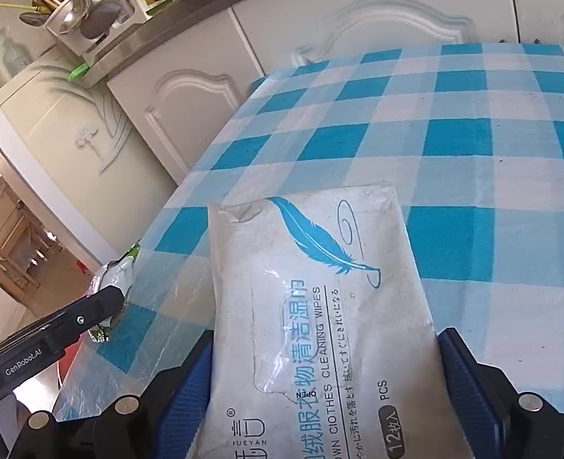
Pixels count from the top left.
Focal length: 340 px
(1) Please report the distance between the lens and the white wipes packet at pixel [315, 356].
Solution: 10.1 centimeters
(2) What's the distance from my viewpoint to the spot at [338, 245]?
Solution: 12.7 centimeters
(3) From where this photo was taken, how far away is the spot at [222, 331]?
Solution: 10.9 centimeters
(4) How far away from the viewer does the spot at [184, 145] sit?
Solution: 77.4 centimeters
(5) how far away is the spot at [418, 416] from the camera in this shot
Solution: 8.2 centimeters
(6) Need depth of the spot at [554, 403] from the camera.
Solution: 10.0 centimeters
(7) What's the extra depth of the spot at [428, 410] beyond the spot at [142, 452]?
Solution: 2.2 centimeters
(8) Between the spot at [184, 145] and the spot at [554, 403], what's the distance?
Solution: 80.9 centimeters
